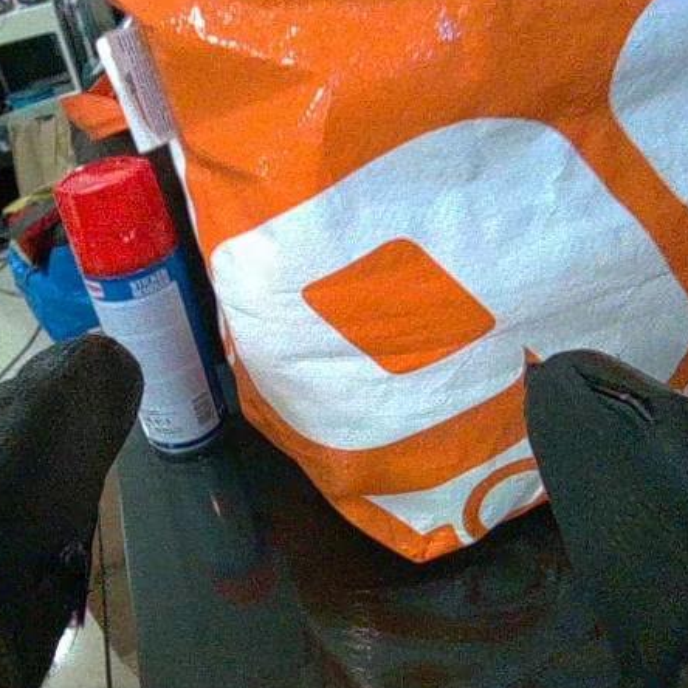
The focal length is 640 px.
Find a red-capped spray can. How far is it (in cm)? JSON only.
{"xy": [112, 206], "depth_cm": 34.0}
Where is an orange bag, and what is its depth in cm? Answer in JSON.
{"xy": [464, 166], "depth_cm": 23.0}
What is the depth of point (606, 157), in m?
0.237
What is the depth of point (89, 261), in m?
0.357
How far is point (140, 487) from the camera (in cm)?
42.9
